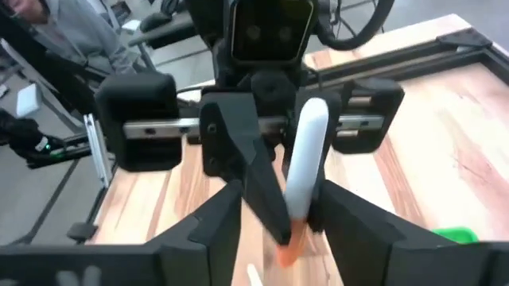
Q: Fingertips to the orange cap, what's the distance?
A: roughly 29 millimetres
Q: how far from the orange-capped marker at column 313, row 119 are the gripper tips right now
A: The gap is 34 millimetres.
